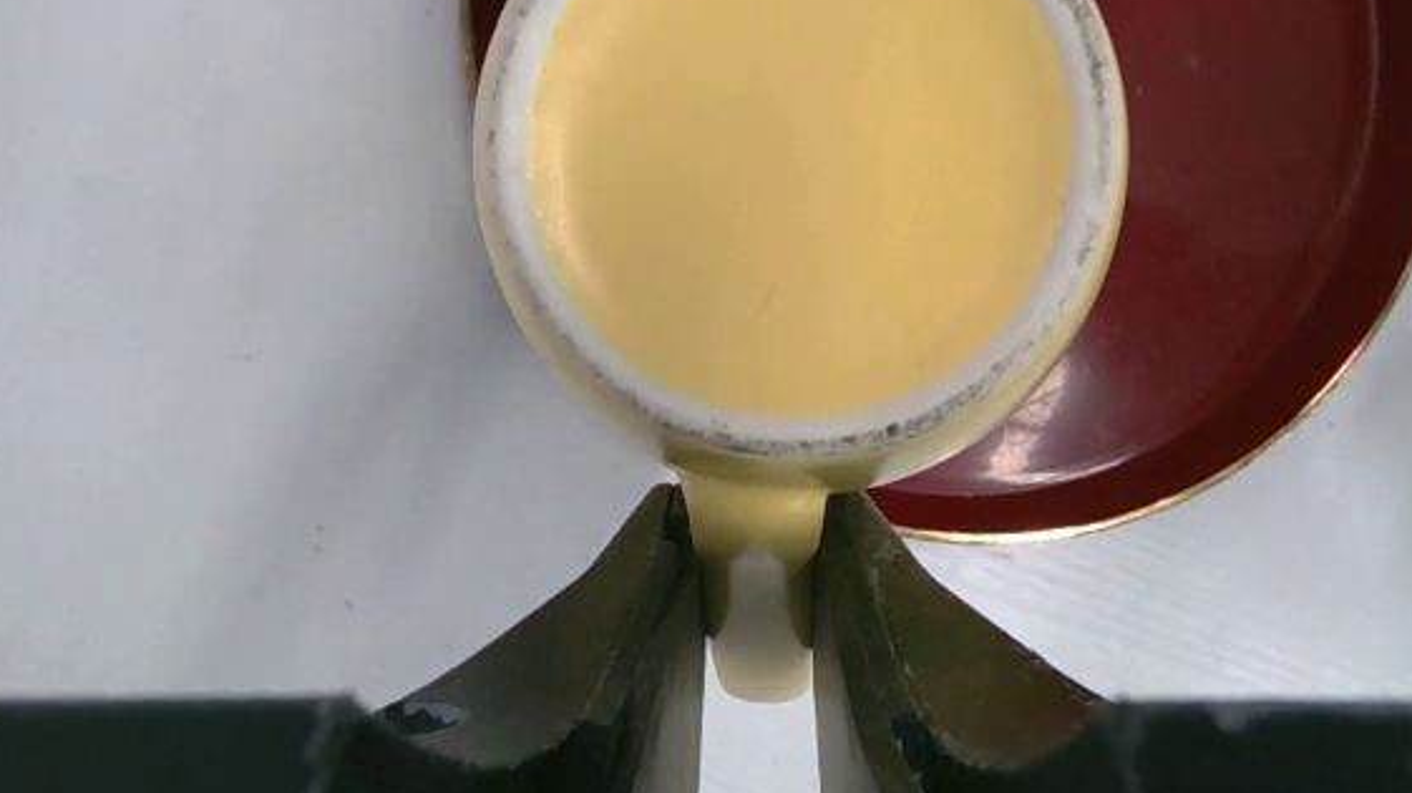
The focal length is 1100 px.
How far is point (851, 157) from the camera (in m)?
0.091
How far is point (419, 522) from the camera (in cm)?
30.9
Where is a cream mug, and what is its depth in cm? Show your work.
Location: (771, 212)
Endpoints: (560, 368), (1114, 54)
Size in pixels = √((1114 − 560)² + (368 − 54)²) = 637 px
Physical size ≈ 5.4 cm
Distance = focal length × physical size / size in pixels = 1100 × 5.4 / 637 = 9.3 cm
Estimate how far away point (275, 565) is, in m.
0.302
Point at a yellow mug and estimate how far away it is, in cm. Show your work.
Location: (763, 464)
Endpoints: (557, 369), (1114, 55)
Size in pixels = √((1114 − 557)² + (369 − 55)²) = 639 px
Physical size ≈ 5.4 cm
Distance = focal length × physical size / size in pixels = 1100 × 5.4 / 639 = 9.3 cm
